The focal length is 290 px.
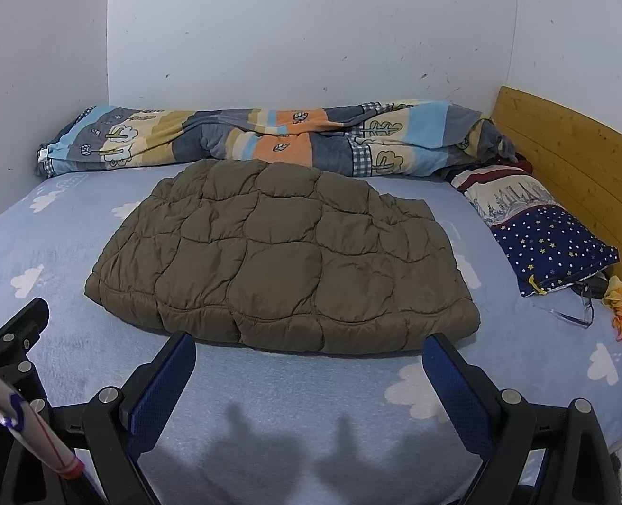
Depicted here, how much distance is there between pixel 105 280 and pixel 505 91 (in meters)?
1.550

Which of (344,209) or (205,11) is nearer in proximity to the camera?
(344,209)

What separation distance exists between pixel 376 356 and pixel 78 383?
38.9 centimetres

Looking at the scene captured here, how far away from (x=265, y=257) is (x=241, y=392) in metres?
0.160

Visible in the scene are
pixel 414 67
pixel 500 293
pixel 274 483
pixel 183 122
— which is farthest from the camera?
pixel 414 67

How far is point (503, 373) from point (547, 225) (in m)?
0.440

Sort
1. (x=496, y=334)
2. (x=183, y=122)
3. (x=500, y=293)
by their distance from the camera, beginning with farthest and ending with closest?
(x=183, y=122)
(x=500, y=293)
(x=496, y=334)

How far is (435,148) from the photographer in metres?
0.774

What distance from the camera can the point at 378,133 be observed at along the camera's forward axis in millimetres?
857

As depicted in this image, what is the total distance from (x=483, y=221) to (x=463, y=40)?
0.904 m

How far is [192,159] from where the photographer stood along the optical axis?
829 mm

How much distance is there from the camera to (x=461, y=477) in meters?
0.214

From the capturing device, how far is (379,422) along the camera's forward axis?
0.912 ft

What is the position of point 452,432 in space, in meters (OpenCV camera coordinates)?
(0.164, 0.209, 0.261)

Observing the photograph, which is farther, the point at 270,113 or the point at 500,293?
the point at 270,113

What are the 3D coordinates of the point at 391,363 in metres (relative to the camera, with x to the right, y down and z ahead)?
(0.103, 0.141, 0.342)

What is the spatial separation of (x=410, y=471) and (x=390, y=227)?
33.7 centimetres

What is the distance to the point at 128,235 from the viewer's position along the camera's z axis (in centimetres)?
36.9

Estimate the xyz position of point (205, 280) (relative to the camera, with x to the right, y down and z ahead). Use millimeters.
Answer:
(-120, 32, 317)

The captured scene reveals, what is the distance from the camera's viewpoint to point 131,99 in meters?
1.076

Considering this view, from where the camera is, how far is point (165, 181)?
0.481 meters

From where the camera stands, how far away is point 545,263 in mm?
481

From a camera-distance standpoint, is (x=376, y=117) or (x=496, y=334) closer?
(x=496, y=334)
